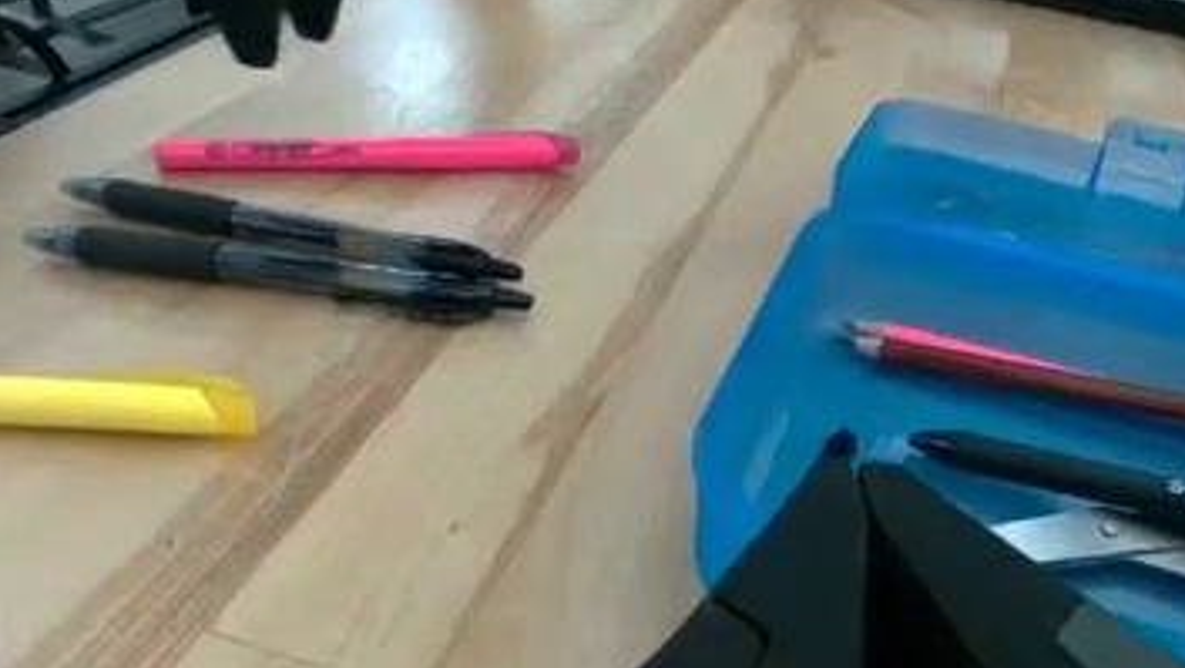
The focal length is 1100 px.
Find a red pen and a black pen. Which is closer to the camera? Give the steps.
Red pen: at (478, 149), depth ≈ 37.7 cm
Black pen: at (448, 297), depth ≈ 30.4 cm
Depths: 30.4 < 37.7
Closer: black pen
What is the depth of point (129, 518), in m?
0.232
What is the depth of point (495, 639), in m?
0.220
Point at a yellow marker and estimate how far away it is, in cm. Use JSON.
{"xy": [179, 401], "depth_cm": 24.9}
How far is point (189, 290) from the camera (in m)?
0.301
